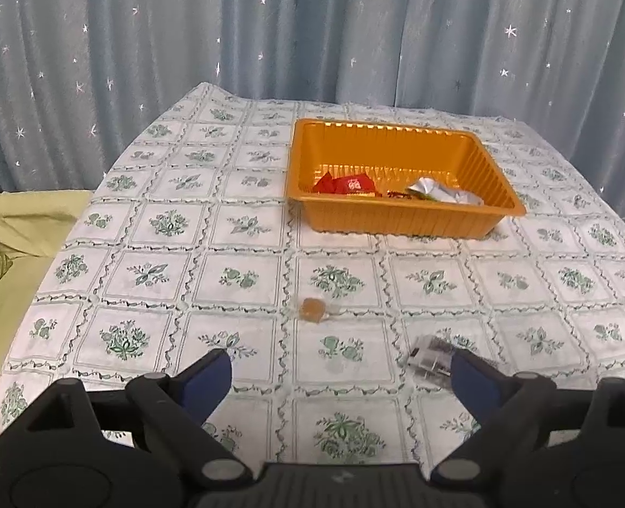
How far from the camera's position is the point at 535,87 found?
802mm

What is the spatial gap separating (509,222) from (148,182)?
1.674 ft

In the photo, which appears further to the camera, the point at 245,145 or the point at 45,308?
the point at 245,145

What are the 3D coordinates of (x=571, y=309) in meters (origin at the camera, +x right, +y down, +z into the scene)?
(0.293, 0.063, 0.387)

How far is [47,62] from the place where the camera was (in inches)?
29.22

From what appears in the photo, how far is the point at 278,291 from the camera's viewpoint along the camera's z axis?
0.401 m

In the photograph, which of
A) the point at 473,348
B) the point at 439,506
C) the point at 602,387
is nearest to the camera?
the point at 439,506

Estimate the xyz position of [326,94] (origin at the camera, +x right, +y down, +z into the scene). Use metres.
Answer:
(0.029, -0.362, 0.869)

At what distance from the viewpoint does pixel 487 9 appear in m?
0.713

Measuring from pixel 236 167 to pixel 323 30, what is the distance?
1.420 ft

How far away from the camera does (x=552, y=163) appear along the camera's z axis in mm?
663

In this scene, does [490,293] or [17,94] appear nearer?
[490,293]

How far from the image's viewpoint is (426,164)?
586mm

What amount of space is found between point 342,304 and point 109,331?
230 mm

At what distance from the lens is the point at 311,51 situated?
0.817 metres

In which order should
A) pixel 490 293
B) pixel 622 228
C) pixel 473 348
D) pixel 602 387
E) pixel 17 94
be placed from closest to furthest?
pixel 602 387, pixel 473 348, pixel 490 293, pixel 622 228, pixel 17 94

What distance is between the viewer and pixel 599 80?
31.71 inches

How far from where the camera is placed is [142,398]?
8.4 cm

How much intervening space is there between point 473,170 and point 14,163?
3.784ft

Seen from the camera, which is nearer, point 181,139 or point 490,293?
point 490,293

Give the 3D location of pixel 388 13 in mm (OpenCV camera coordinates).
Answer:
(146, -488, 703)

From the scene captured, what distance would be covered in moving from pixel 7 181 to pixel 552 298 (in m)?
1.335

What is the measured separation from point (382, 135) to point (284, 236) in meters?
0.226
